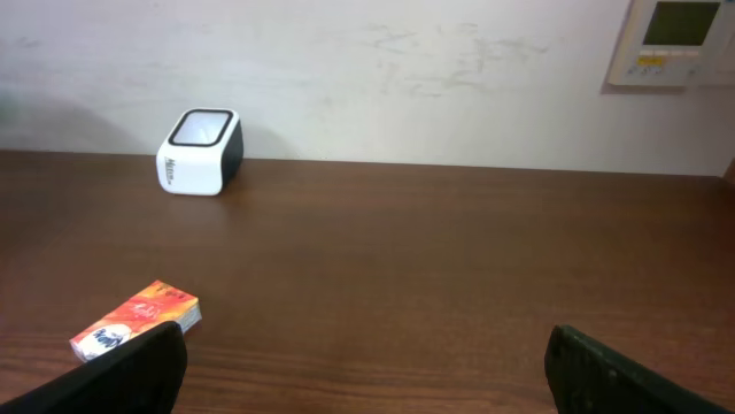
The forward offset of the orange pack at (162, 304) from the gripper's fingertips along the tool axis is 0.165 m.
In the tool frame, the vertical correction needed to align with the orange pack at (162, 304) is 0.124 m down.
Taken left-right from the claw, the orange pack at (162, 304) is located 0.163 m to the left.
